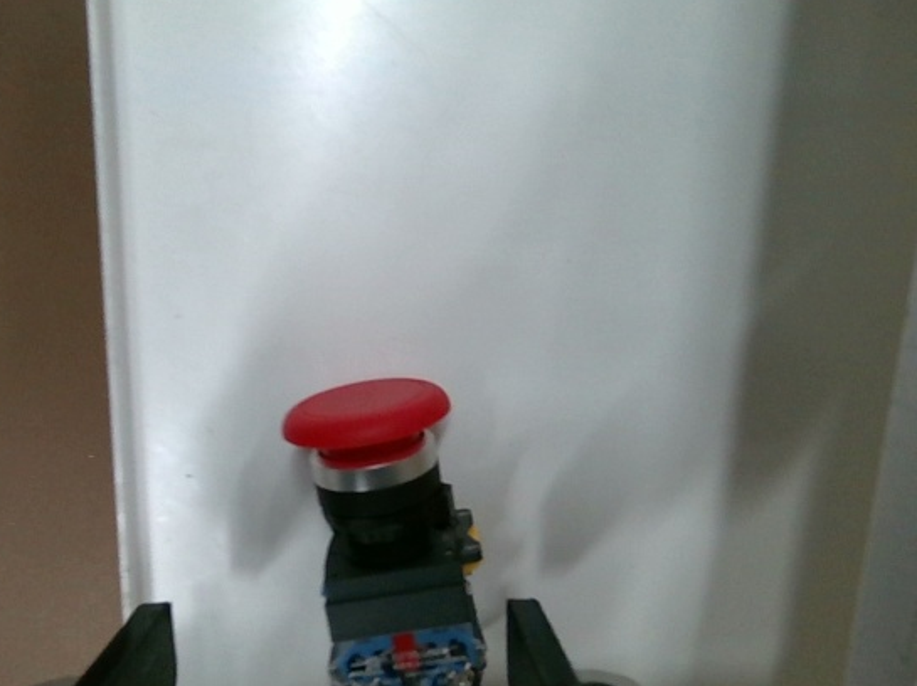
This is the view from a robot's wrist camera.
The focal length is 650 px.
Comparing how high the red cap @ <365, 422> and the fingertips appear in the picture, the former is higher.
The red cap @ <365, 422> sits 6.7 centimeters from the gripper's fingertips.
